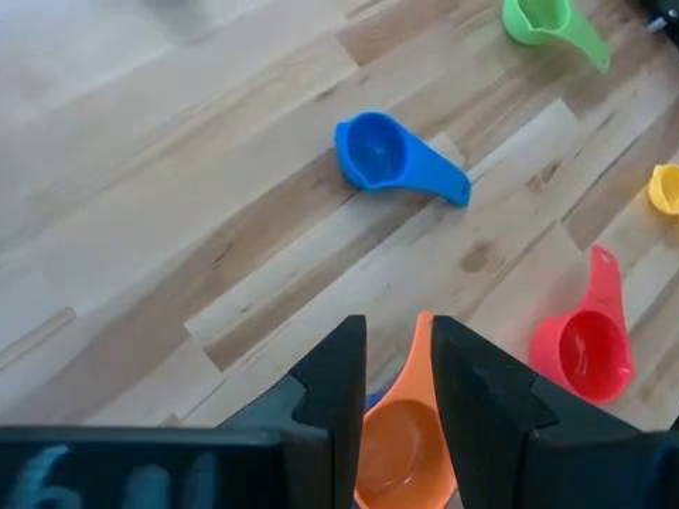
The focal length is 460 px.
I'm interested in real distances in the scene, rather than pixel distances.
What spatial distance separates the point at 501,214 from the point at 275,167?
0.210m

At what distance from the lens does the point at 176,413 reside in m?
0.319

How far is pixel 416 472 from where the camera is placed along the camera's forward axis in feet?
1.069

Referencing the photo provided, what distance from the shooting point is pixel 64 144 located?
0.334 metres

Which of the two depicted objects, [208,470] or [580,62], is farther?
[580,62]

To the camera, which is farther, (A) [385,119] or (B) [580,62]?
(B) [580,62]

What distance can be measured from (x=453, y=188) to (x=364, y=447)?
22.3cm

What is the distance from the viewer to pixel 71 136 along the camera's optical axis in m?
0.336

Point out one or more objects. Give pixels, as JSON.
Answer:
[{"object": "orange handle", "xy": [422, 371]}]

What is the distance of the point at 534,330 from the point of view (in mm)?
405

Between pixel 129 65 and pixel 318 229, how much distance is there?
191mm

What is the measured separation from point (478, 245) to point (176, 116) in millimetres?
274

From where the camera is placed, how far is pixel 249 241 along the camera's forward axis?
355 millimetres

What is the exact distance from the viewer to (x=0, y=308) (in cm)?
30.5

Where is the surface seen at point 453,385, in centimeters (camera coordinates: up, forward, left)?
(-2.5, 8.8, -2.2)

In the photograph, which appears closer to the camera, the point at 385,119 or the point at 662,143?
the point at 385,119

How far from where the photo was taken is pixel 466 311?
391 millimetres

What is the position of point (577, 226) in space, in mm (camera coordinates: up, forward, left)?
(27, 441, -236)
